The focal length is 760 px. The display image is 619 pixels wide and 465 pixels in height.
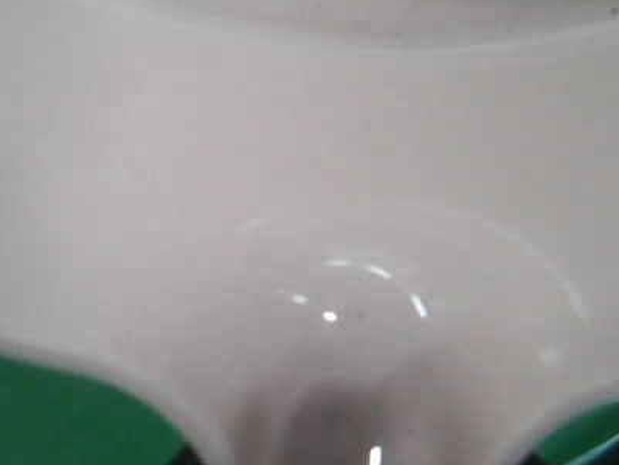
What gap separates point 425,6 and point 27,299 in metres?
0.07

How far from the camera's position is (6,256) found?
4.48 inches

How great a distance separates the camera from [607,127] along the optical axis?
0.368 feet

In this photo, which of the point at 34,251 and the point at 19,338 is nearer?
the point at 34,251

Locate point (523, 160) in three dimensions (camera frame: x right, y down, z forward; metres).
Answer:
(0.032, -0.011, 0.114)

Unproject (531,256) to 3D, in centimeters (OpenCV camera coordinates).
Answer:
(3.2, 0.3, 11.0)

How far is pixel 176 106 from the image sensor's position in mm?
119

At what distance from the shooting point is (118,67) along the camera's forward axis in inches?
4.66

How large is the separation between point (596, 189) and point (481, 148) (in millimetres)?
18

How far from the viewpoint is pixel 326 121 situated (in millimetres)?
119

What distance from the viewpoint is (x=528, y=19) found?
0.12 metres

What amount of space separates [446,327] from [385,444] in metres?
0.02

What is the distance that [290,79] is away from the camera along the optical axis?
120 mm

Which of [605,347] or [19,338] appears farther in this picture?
[19,338]

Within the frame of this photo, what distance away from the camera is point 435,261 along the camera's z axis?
0.11 metres

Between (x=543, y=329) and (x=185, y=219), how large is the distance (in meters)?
0.05

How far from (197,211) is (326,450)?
41 millimetres

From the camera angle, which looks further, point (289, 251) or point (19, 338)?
point (19, 338)

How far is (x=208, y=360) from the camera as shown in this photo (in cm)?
11.0

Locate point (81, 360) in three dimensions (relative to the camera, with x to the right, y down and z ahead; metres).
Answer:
(-0.041, 0.023, 0.139)
